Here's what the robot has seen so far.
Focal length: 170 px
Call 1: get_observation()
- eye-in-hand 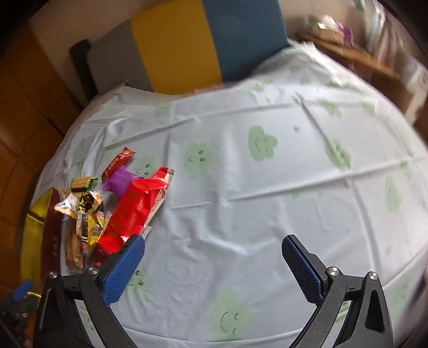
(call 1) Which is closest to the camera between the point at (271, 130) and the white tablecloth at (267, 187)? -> The white tablecloth at (267, 187)
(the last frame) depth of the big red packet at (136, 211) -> 7 inches
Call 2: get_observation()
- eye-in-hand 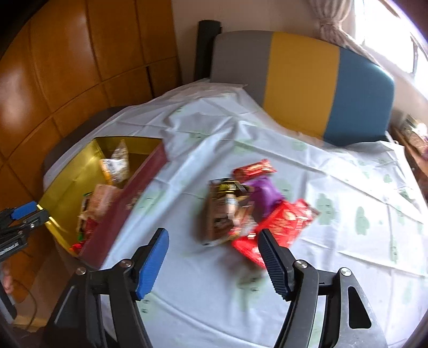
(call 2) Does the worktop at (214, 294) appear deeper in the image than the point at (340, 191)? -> Nope
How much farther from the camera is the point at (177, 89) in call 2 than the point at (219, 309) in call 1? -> 25 inches
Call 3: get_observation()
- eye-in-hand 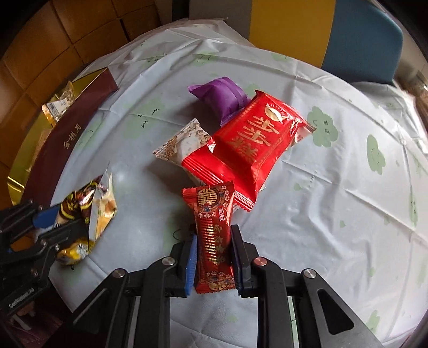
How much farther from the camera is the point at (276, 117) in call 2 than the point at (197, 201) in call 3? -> 28 inches
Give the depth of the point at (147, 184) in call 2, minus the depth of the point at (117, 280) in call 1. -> 9 inches
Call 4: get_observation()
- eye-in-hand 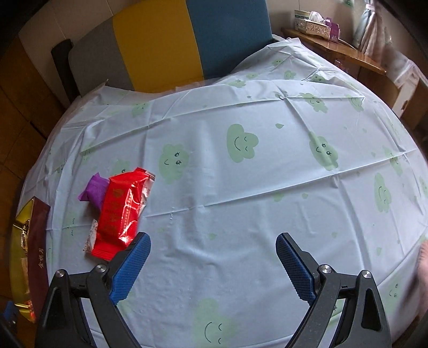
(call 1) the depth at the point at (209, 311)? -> 5 inches
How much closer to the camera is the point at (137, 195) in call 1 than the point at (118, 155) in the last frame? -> 2 inches
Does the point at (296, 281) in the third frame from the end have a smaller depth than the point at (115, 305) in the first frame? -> Yep
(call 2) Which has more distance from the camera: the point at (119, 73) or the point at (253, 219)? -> The point at (119, 73)
